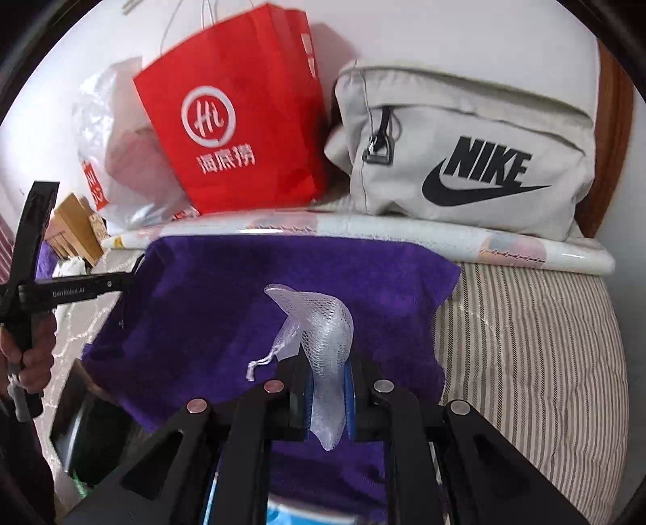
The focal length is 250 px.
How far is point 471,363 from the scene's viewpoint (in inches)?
6.63

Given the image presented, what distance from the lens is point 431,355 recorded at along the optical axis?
0.470ft

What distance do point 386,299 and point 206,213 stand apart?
1.084 ft

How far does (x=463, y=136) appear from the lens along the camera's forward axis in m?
0.181

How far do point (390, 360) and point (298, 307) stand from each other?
0.075 m

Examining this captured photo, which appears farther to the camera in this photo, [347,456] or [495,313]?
[495,313]

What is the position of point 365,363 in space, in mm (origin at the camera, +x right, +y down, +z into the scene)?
(15, 35, 94)

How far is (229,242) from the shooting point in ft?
0.854

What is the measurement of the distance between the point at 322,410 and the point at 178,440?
79 mm

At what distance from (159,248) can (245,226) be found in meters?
0.143

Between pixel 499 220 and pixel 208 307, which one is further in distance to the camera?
pixel 208 307

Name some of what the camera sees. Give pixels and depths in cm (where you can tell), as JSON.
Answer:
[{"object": "grey Nike bag", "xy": [464, 153], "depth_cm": 18.8}, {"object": "translucent mesh pouch", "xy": [323, 323]}, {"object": "striped bed", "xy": [525, 343], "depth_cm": 16.5}, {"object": "red paper bag", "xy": [242, 120], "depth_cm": 23.7}]

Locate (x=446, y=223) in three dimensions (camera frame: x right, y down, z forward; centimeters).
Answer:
(11.8, -5.2, 22.5)

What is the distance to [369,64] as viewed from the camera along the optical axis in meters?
0.184

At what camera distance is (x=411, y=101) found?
18.8 cm

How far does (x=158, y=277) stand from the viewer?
0.920 feet

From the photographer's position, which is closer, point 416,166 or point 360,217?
point 416,166

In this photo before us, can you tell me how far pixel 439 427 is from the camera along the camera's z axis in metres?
0.060
